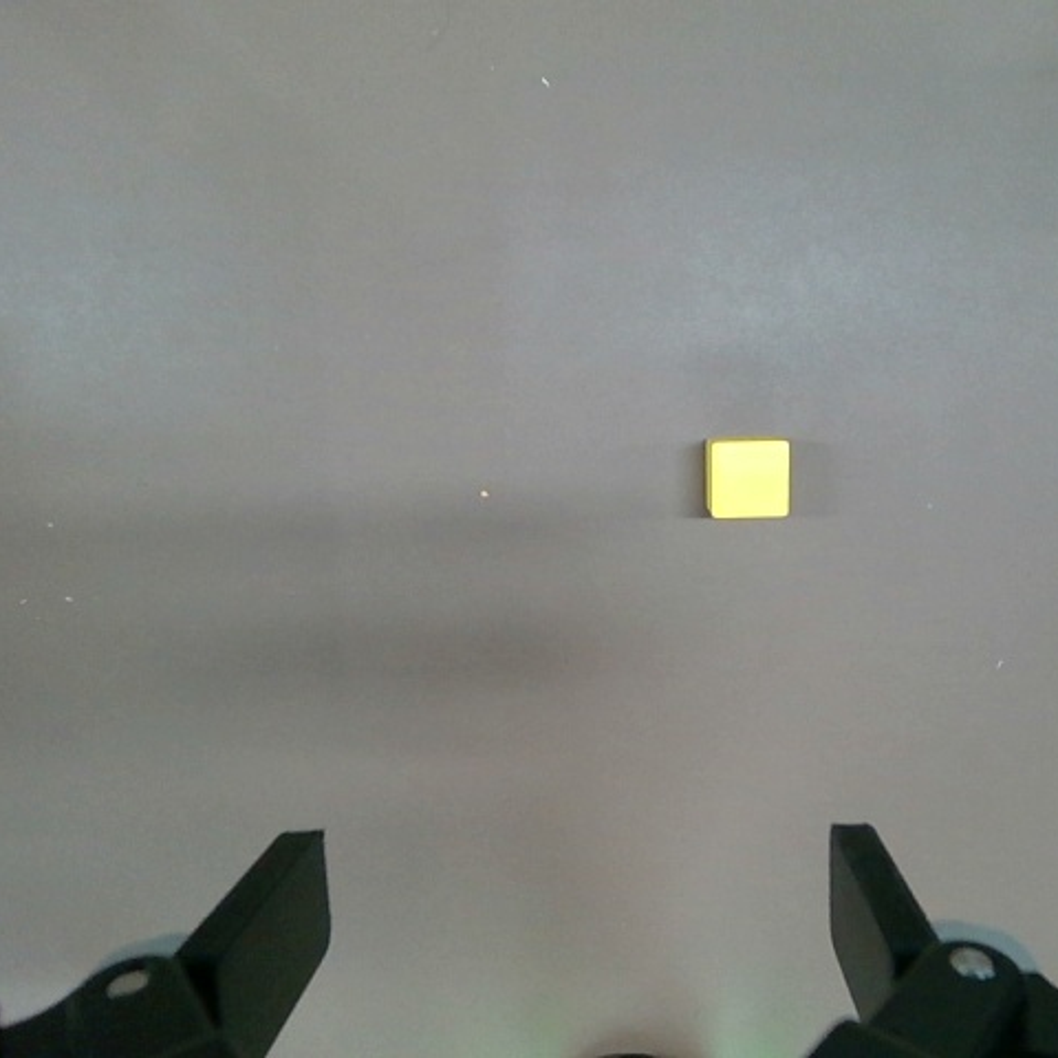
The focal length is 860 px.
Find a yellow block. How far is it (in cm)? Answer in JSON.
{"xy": [746, 468], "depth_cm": 55.0}
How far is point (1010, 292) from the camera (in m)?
0.572
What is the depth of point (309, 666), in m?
0.622
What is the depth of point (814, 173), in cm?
55.9
